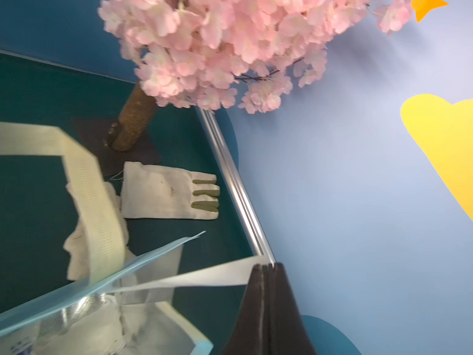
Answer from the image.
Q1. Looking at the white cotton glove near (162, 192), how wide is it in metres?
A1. roughly 0.129 m

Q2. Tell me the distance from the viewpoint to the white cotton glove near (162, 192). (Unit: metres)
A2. roughly 0.505 m

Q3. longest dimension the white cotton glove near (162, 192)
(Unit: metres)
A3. roughly 0.252 m

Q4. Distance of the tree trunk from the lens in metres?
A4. roughly 0.414 m

